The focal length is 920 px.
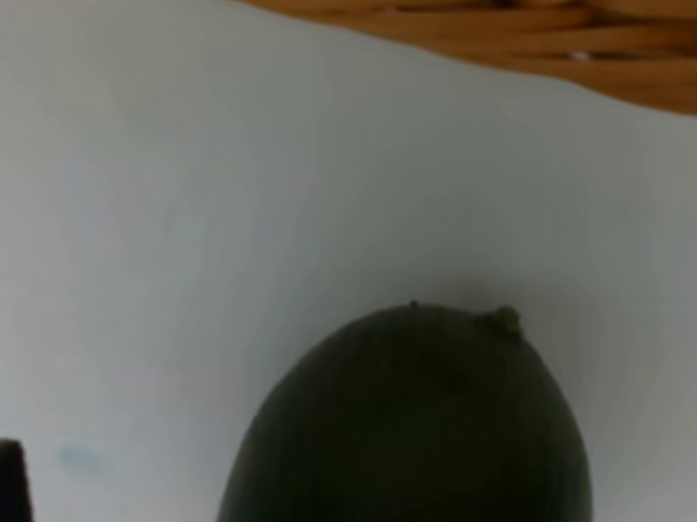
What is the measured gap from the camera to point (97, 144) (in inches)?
8.11

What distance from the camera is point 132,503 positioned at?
0.207 m

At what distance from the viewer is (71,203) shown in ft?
0.676

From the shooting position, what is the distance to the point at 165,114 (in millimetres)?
206

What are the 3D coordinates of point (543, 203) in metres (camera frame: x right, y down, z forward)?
(0.044, -0.013, 0.209)

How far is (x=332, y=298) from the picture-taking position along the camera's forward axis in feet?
0.686

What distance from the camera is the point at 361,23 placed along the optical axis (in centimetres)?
16.4

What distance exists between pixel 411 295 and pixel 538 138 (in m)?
0.046

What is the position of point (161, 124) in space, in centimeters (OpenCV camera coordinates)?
(-4.2, -3.1, 20.6)

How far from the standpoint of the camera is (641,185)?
21.0 cm

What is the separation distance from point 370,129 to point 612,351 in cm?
7.5

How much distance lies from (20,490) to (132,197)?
0.329ft

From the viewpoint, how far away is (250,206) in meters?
0.207

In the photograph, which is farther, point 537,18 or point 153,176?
point 153,176

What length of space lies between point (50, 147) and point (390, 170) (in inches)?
2.98

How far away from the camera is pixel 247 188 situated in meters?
0.207

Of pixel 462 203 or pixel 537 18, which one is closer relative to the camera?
pixel 537 18

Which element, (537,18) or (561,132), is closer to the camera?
(537,18)

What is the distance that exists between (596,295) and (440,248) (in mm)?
37

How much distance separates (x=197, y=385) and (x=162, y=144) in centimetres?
5.5

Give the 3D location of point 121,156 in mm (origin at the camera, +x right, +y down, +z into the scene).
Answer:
(-51, -23, 206)
